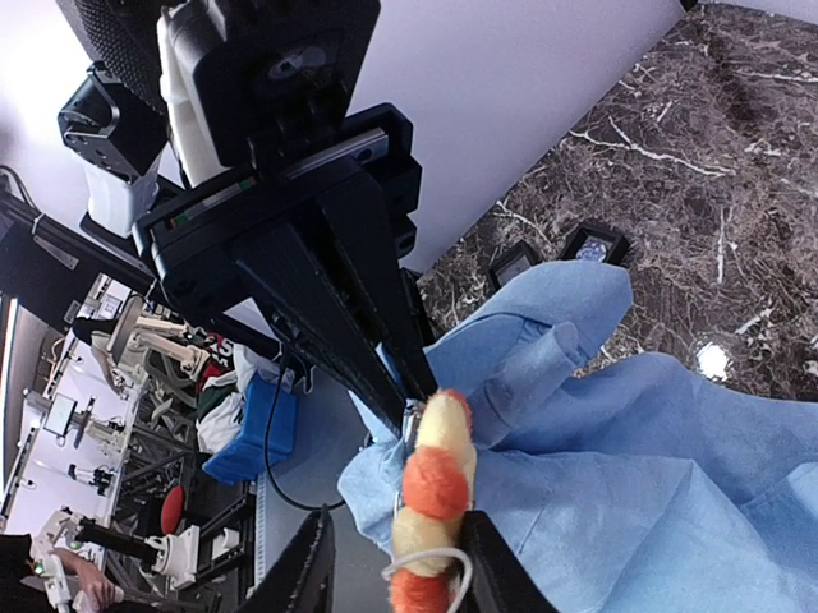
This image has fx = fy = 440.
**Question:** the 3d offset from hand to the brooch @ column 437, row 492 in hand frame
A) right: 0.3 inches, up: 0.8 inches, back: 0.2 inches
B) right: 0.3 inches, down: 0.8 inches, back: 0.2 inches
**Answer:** A

